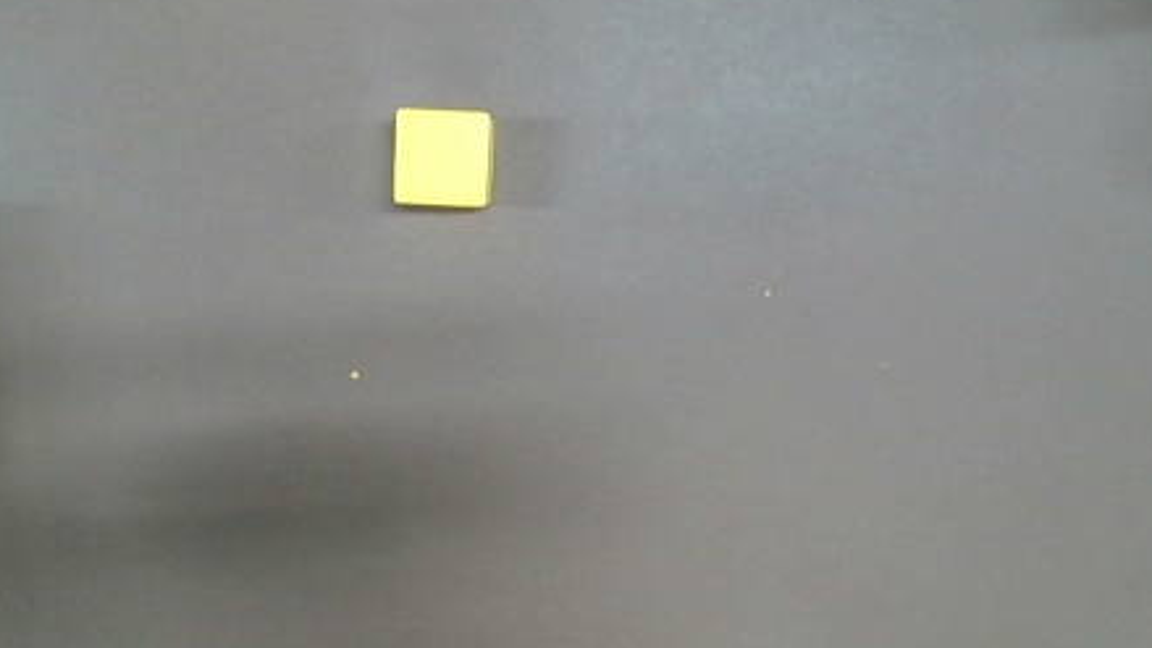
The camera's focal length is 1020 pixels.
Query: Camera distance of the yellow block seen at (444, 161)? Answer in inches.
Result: ~20.8 in.
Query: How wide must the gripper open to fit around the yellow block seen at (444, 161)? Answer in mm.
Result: ~54 mm.
